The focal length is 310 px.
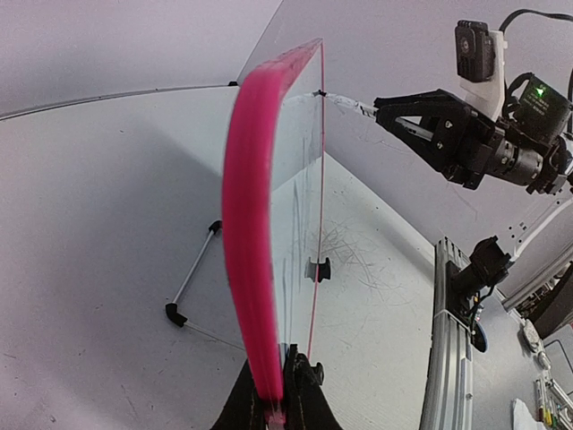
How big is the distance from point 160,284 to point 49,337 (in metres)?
0.13

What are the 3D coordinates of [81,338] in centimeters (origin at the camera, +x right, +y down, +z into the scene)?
(-16.9, 11.0, 20.8)

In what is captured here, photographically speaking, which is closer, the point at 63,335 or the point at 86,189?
the point at 63,335

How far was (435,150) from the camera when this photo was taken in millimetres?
244

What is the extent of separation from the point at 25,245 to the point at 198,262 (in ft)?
0.63

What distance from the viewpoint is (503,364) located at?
0.50 m

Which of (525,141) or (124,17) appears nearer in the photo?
(525,141)

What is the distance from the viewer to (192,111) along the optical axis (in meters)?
0.58

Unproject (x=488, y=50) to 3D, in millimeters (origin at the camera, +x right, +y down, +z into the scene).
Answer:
(175, -133, 189)

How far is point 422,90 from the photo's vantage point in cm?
65.0

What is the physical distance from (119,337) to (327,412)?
0.769 ft

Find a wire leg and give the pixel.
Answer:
[190,275]

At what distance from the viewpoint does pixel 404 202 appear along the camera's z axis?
772 mm

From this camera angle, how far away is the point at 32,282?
0.690ft

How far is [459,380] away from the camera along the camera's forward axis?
38.4 centimetres

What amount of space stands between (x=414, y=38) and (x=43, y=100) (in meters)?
0.79

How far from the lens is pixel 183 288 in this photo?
11.88 inches

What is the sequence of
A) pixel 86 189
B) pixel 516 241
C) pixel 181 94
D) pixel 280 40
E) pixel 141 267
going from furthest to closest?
pixel 280 40, pixel 181 94, pixel 516 241, pixel 86 189, pixel 141 267
